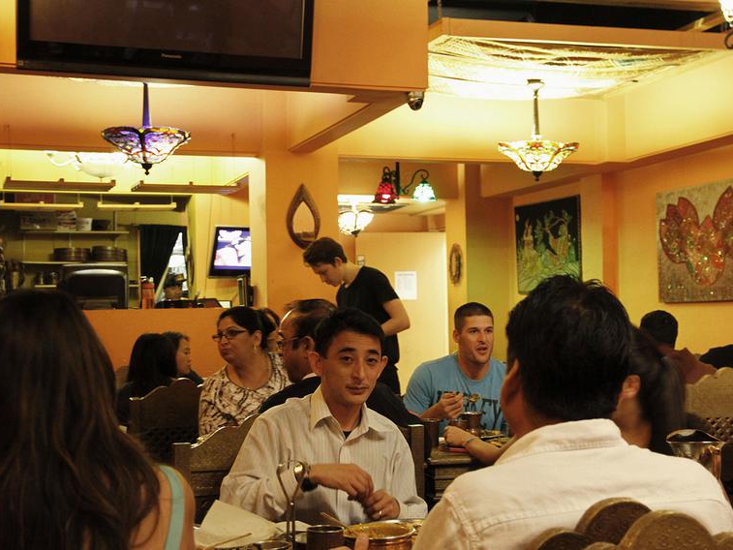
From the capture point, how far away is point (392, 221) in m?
16.8

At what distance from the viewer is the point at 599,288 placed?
1812 mm

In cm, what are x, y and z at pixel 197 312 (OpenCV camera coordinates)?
(-151, 33, 881)

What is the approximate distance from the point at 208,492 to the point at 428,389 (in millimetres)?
2066

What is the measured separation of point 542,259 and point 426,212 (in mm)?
4136

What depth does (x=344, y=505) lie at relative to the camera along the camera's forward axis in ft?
9.77

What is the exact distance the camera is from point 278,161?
8.66 m

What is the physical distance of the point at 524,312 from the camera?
176 centimetres

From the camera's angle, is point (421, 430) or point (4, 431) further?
point (421, 430)

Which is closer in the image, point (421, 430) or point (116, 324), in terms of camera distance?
point (421, 430)

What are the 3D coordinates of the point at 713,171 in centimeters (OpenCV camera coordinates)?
(324, -97, 924)

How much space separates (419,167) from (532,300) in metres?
11.6

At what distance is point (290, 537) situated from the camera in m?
2.52

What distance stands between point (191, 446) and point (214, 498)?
0.18 meters

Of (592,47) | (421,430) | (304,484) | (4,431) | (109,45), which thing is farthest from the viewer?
(592,47)

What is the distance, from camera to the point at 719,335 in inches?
361

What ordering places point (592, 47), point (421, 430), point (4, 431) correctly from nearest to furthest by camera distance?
point (4, 431) → point (421, 430) → point (592, 47)

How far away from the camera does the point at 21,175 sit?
11.2 m

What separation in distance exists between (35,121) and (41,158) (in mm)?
3332

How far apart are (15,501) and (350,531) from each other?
1148 millimetres

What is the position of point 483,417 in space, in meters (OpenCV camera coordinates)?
(0.59, 0.72, 4.98)

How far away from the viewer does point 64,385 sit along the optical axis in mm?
1560
